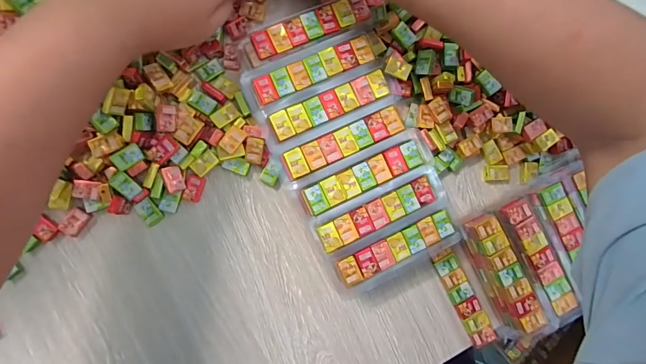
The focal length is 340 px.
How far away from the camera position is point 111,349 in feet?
1.102

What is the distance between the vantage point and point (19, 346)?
1.073 ft

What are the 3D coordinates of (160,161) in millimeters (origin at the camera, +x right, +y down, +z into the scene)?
(-153, -20, 324)

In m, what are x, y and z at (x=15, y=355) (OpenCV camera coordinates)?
(-0.291, 0.163, 0.326)

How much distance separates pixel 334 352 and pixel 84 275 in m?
0.260

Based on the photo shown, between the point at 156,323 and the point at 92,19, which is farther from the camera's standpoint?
the point at 156,323

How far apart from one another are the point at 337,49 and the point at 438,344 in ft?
1.073

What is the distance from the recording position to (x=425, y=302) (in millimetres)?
376

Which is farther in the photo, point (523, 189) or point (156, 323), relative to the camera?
point (523, 189)

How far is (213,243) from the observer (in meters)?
0.355

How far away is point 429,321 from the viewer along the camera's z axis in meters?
0.375

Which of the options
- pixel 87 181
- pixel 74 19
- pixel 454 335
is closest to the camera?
pixel 74 19

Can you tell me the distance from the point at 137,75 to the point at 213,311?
24.1cm

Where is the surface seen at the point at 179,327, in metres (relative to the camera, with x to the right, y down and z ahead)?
(-0.144, 0.146, 0.347)

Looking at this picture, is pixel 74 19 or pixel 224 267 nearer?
pixel 74 19

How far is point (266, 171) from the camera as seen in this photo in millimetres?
358

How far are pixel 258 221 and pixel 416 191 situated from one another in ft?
0.539

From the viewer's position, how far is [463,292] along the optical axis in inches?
14.66

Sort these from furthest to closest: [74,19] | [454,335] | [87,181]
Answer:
[454,335], [87,181], [74,19]

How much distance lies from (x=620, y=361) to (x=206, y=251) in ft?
1.109

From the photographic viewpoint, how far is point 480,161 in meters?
0.396

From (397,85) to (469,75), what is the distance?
82 millimetres

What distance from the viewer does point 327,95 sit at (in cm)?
33.4
